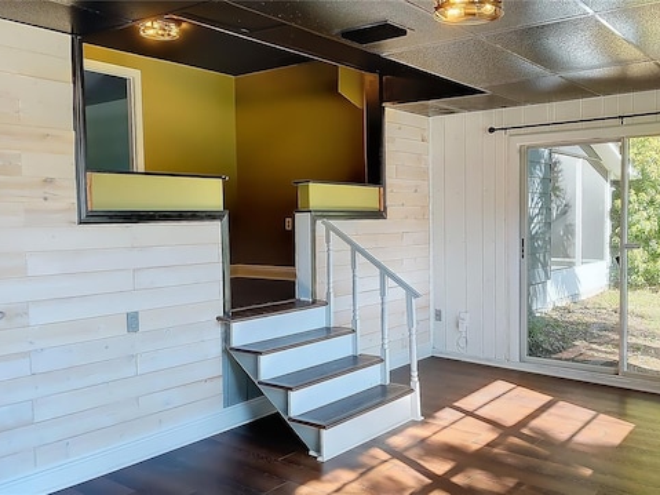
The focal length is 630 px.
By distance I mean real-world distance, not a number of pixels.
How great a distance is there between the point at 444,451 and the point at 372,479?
545 millimetres

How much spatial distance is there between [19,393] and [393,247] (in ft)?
10.4

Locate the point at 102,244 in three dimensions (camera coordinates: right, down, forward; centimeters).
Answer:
(-118, -1, 337)

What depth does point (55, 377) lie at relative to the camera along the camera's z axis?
320cm

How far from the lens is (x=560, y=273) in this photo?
5.27m

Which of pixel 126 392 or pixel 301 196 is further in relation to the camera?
pixel 301 196

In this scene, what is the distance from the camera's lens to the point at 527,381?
16.5 feet

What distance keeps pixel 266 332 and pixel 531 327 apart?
250 cm

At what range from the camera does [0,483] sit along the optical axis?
302cm

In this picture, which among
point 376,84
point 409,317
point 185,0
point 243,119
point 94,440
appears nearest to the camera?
point 185,0

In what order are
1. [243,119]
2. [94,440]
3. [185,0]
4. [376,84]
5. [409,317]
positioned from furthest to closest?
[243,119], [376,84], [409,317], [94,440], [185,0]

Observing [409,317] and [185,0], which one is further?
[409,317]

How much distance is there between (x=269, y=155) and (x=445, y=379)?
106 inches

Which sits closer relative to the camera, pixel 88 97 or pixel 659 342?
pixel 659 342

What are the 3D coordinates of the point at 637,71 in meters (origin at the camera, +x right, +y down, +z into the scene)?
(1.96, -1.12, 3.95)

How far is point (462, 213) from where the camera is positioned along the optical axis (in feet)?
18.6

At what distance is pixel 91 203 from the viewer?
3.32 m

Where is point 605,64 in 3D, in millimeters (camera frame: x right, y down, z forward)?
(1685, -1121, 3795)

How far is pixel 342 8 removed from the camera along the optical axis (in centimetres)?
291

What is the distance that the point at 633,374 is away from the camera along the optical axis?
15.7ft

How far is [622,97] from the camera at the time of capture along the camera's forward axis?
15.4ft

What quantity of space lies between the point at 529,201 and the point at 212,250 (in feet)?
9.31

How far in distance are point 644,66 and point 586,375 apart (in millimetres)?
2454
